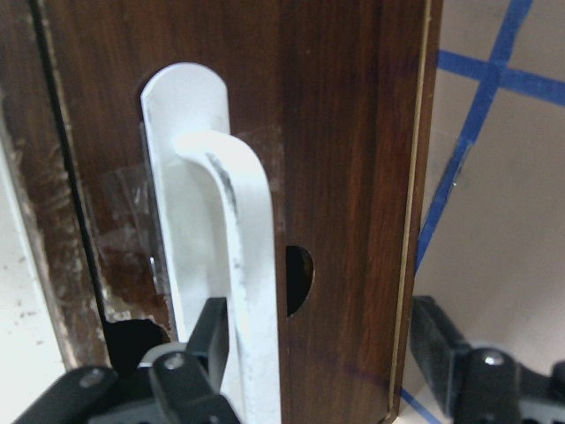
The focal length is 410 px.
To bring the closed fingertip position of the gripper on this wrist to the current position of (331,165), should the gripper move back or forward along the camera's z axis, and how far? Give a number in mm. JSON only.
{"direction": "forward", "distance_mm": 33}

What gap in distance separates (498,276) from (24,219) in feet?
0.754

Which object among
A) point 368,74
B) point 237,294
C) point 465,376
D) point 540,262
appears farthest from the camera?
point 540,262

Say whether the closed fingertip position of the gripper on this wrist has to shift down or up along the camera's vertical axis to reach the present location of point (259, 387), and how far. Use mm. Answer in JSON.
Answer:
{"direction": "down", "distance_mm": 22}

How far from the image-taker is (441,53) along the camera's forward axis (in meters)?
0.222

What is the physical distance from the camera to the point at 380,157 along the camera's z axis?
0.216m

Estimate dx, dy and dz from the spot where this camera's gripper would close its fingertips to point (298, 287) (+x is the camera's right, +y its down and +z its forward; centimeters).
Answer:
(-0.7, -0.1, 4.2)

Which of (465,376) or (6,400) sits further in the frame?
(6,400)

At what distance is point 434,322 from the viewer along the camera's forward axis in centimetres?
12.4

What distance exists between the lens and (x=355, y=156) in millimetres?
203

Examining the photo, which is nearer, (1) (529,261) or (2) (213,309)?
(2) (213,309)

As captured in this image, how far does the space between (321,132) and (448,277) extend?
138 mm

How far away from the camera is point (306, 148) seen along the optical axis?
178 millimetres

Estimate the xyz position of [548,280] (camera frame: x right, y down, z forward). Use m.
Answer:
(0.135, 0.037, 0.215)

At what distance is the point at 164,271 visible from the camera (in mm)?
144

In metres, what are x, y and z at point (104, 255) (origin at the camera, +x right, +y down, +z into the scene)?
(-0.058, 0.014, 0.129)

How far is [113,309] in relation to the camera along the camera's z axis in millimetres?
136

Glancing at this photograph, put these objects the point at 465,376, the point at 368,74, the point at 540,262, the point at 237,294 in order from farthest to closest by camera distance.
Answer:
the point at 540,262 > the point at 368,74 > the point at 237,294 > the point at 465,376

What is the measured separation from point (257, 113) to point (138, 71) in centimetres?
4.7

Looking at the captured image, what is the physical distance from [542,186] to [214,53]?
0.169 metres

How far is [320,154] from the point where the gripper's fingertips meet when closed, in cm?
6.9

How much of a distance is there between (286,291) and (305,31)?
11.4 cm

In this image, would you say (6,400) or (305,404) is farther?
(305,404)

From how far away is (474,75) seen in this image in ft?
0.699

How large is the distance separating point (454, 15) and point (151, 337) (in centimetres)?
20.8

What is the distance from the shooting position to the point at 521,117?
0.203m

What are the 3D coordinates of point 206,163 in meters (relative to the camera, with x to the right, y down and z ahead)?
(-0.024, -0.014, 0.120)
